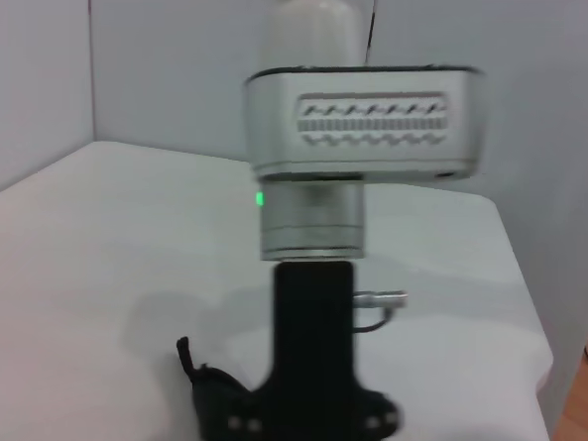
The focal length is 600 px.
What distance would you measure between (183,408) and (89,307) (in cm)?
14.9

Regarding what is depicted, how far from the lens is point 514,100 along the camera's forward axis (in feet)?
2.60

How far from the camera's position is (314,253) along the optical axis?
306 mm

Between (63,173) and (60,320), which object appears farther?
(63,173)

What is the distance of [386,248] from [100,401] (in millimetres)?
369

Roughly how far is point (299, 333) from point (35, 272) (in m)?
0.35

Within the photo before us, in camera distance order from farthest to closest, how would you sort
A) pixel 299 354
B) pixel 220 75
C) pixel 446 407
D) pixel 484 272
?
pixel 220 75, pixel 484 272, pixel 446 407, pixel 299 354

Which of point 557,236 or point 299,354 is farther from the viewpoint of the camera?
point 557,236

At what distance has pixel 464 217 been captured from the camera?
78.9 centimetres

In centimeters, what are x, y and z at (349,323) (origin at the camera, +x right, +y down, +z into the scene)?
(2.8, 5.2, 30.6)

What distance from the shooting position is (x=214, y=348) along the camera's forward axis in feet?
1.57

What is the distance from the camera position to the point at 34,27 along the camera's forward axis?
2.360 ft

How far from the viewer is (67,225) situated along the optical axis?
2.123 ft

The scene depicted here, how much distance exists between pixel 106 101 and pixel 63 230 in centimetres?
31.3

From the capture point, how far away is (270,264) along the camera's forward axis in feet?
2.02

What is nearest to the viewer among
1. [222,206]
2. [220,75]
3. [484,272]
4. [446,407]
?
[446,407]

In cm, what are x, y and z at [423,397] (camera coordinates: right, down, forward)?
(9.6, 13.2, 45.3)

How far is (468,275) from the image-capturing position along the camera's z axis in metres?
0.64

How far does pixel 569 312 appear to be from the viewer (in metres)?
0.91

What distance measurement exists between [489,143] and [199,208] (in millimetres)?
399

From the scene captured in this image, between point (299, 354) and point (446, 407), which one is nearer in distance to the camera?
point (299, 354)

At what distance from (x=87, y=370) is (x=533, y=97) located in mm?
633

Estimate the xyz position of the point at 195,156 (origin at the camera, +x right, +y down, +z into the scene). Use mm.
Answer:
(-147, -96, 901)
